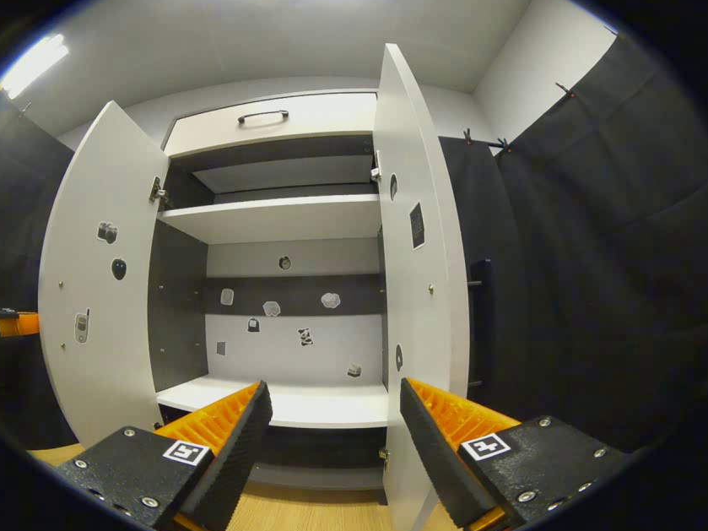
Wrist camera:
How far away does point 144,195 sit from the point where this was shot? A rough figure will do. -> about 37cm
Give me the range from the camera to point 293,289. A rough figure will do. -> about 68cm
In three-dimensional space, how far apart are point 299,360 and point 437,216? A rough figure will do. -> about 60cm
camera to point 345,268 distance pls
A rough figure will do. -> about 70cm
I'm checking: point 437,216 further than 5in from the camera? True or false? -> true
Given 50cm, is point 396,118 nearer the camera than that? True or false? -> true
